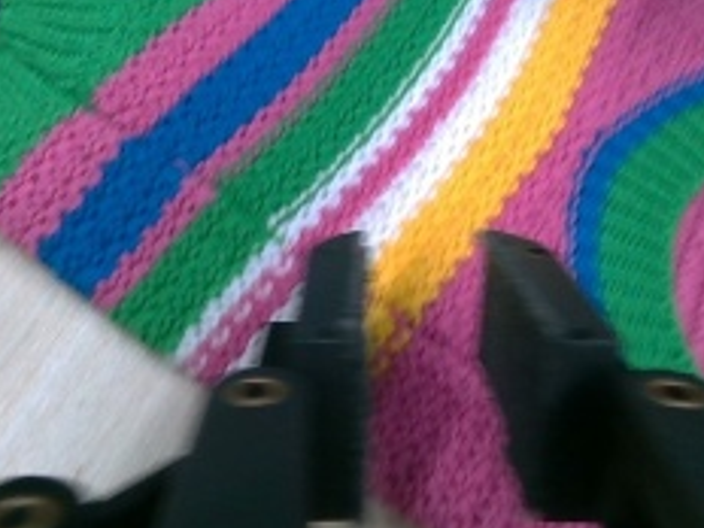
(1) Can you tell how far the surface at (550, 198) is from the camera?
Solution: Its depth is about 139mm.
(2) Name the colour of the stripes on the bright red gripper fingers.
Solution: The fingers are plain black, not red.
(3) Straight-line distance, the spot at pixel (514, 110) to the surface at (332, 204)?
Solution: Best guess: 48mm.
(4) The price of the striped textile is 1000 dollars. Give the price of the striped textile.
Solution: 1000 dollars
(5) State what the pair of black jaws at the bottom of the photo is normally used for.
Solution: Grasping and holding objects.
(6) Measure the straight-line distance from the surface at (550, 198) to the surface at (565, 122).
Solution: roughly 20mm
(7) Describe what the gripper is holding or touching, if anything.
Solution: The gripper's jaws are apart with nothing clearly held between them, over the colourful textile.
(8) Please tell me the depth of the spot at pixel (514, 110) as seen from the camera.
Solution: Somewhere near 147mm.
